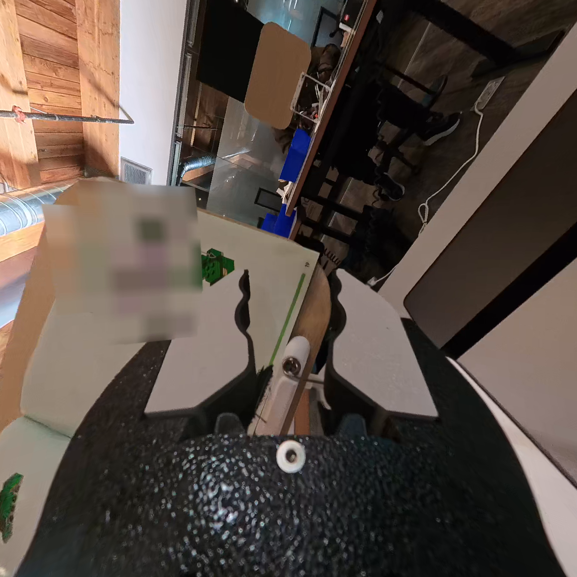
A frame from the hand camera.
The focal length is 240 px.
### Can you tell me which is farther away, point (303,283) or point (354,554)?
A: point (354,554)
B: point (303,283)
B

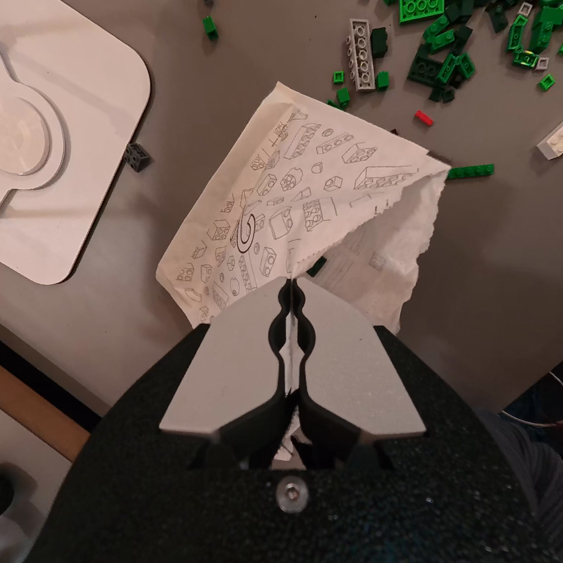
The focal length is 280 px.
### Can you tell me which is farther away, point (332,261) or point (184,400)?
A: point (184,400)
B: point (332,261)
B

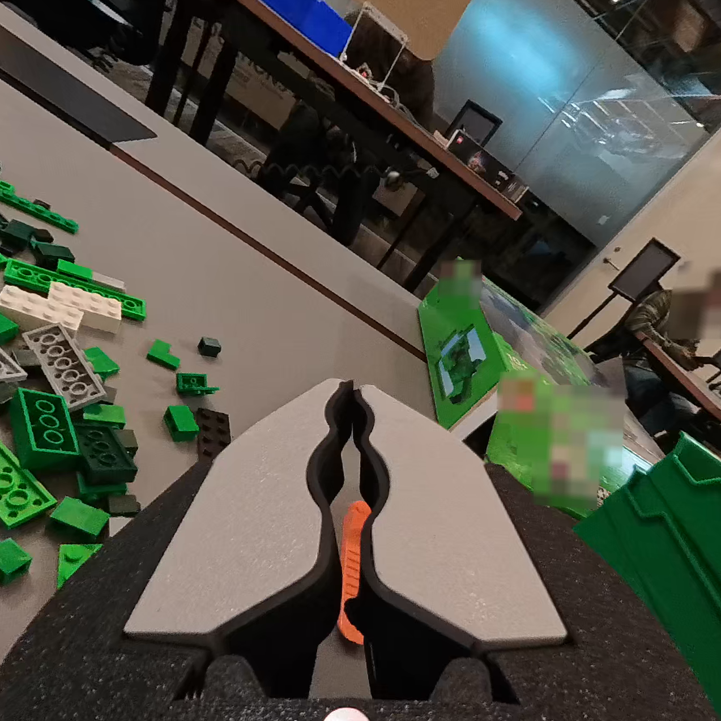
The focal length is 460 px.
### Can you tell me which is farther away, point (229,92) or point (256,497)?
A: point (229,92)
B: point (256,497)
A

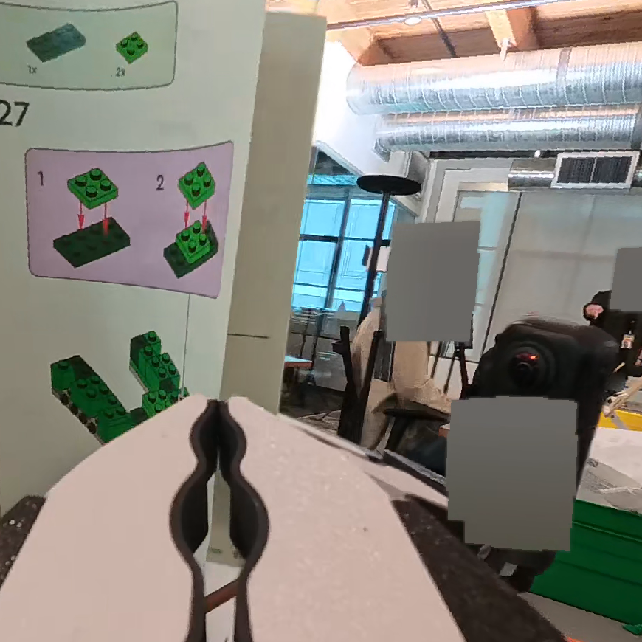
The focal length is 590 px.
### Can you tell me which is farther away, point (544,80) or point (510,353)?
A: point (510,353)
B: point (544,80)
B

